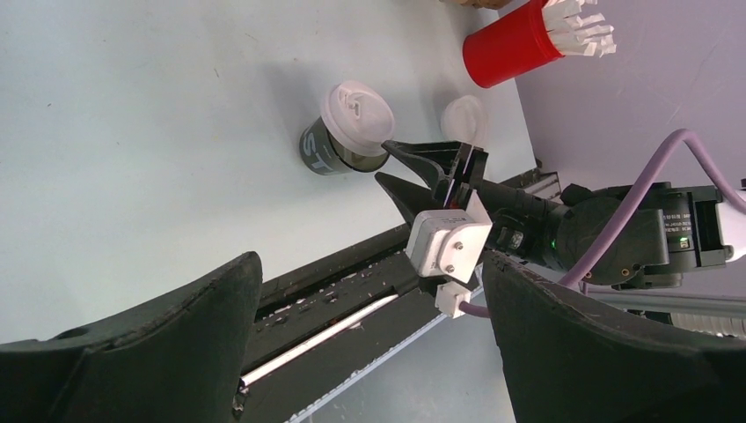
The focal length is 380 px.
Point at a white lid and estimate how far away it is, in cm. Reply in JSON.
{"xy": [355, 112], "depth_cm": 39.3}
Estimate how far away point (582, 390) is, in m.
0.077
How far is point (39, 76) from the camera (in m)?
0.319
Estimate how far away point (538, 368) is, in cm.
9.8
